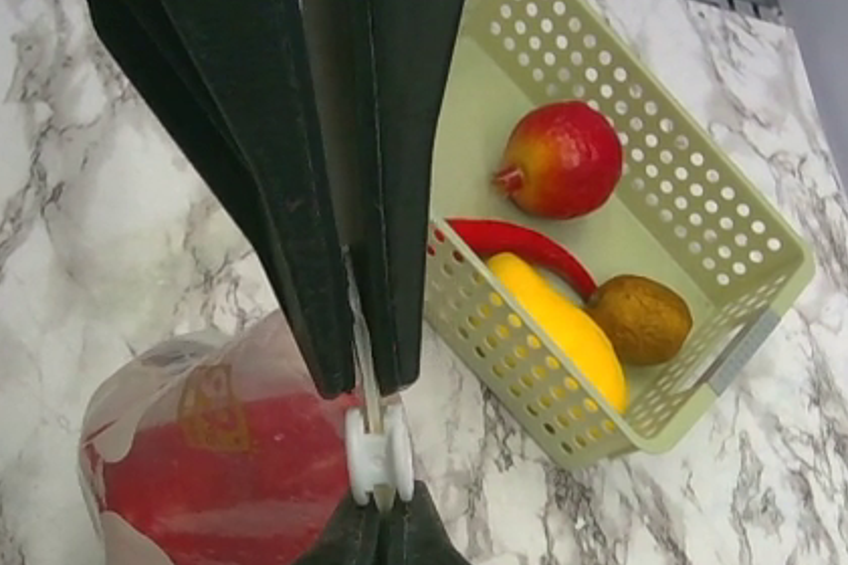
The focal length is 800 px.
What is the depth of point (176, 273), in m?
0.434
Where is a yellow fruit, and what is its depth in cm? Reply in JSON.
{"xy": [562, 319], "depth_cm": 44.4}
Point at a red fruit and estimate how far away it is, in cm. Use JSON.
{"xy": [562, 162], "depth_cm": 47.8}
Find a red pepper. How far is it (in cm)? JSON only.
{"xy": [489, 237], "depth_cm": 48.0}
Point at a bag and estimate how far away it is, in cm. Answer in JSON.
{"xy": [210, 444], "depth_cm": 17.8}
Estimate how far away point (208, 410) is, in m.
0.181
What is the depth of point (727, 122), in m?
0.648
